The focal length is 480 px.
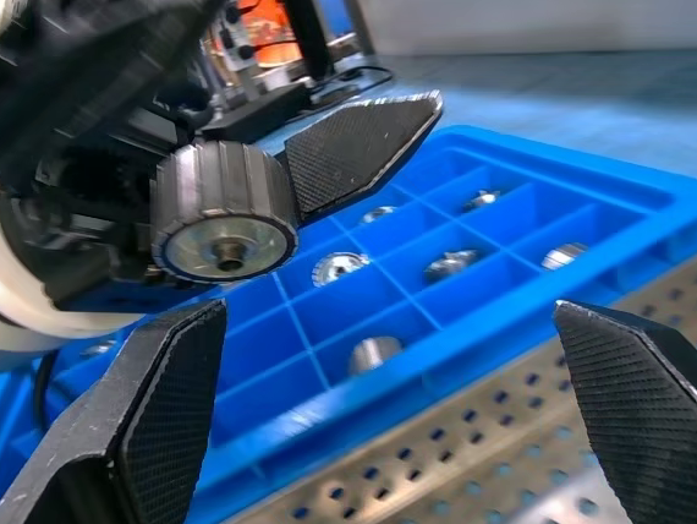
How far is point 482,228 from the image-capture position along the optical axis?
0.292 metres

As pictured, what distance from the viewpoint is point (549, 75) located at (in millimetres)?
584

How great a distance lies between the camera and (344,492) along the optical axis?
17.8 cm

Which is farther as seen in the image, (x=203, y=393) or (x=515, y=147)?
(x=515, y=147)

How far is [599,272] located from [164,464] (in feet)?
0.564

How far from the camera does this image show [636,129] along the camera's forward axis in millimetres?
390

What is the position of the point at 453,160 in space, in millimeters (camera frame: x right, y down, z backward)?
(81, -78, -376)

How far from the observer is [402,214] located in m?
0.330

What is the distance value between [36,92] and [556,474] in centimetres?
20.2

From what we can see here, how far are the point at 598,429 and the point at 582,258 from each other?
0.118 m

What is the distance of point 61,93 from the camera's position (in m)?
0.084

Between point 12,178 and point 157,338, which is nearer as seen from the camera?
point 157,338

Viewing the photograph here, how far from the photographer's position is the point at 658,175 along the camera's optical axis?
226 millimetres

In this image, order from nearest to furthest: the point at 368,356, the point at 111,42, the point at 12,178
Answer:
the point at 111,42, the point at 12,178, the point at 368,356

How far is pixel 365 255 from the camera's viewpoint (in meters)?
0.304

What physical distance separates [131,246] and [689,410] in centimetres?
11.9

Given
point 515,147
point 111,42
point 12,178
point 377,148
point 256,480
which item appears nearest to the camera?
point 111,42

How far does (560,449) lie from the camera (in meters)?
0.191

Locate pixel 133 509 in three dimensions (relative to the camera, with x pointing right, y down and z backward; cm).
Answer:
(-2.8, 3.2, -6.0)

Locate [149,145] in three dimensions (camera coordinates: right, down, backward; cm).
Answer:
(-4.9, -2.9, -11.8)

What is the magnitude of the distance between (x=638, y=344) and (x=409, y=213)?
25.7cm

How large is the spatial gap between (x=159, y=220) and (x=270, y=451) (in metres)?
0.092

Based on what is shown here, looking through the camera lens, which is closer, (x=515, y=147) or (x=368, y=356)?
(x=368, y=356)
